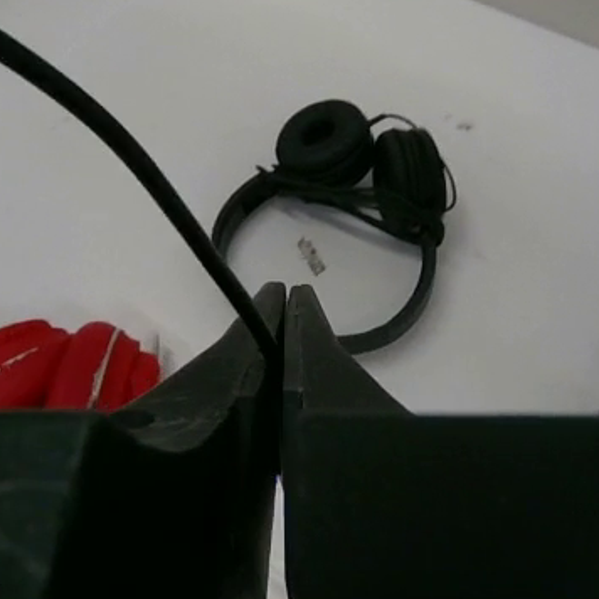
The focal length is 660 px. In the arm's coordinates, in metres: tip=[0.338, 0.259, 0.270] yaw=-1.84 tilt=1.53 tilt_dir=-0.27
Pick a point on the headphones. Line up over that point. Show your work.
Headphones: pixel (325, 145)
Where the gripper would land: (322, 541)
Gap right in the image ≈ 0.004 m
Gap up in the image ≈ 0.231 m
Image right, in the arm's axes = (cos(yaw), sin(yaw)) = (cos(-1.84), sin(-1.84)) = (-0.266, -0.964)
Image up, in the arm's axes = (-sin(yaw), cos(yaw)) = (0.964, -0.266)
Move = gap right · image right + gap up · image up = 0.004 · (-0.266, -0.964) + 0.231 · (0.964, -0.266) = (0.222, -0.065) m
New position = tip + move = (0.338, 0.259) + (0.222, -0.065) = (0.560, 0.194) m
Length of the move = √(0.222² + (-0.065)²) = 0.231 m
Lined up before moving (within 0.02 m)? 0.231 ≥ 0.02, so no
